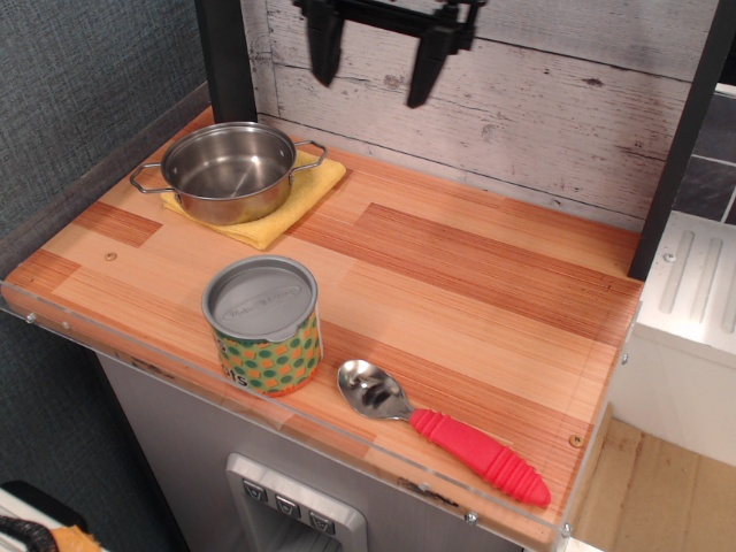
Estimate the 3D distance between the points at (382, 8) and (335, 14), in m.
0.026
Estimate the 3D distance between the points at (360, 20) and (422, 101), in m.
0.056
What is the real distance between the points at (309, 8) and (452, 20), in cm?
7.8
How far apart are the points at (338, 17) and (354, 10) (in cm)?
1.0
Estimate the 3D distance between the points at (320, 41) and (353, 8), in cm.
2.5
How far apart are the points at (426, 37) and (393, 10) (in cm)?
2.6
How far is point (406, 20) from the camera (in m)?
0.374
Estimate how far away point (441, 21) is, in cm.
36.8
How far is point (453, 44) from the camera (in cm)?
37.7
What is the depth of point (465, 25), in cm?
37.1
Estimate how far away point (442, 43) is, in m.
0.368
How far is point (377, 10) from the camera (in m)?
0.374
